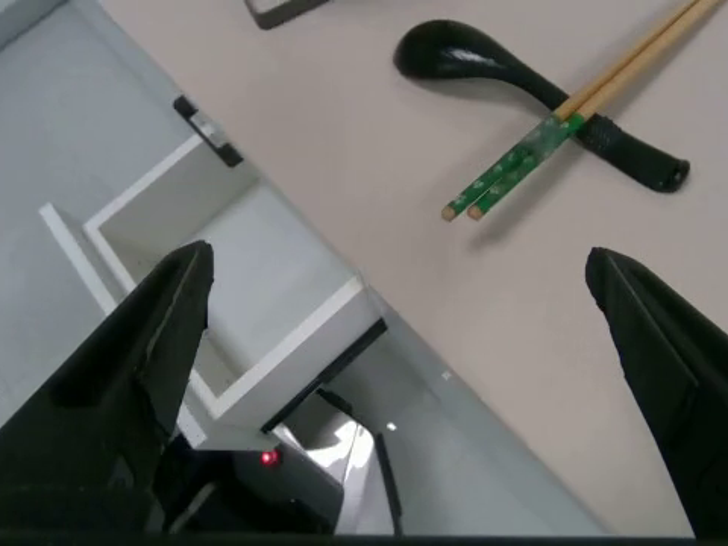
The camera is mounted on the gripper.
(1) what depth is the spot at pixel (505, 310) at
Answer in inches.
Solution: 10.1 inches
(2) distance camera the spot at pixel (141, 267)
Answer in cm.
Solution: 70.1 centimeters
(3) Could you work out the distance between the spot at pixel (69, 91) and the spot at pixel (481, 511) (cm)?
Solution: 159.1 centimeters
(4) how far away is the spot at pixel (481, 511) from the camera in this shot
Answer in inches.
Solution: 38.7 inches
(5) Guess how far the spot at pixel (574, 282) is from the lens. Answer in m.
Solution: 0.258 meters
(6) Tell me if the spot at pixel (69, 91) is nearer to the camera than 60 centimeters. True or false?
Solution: False
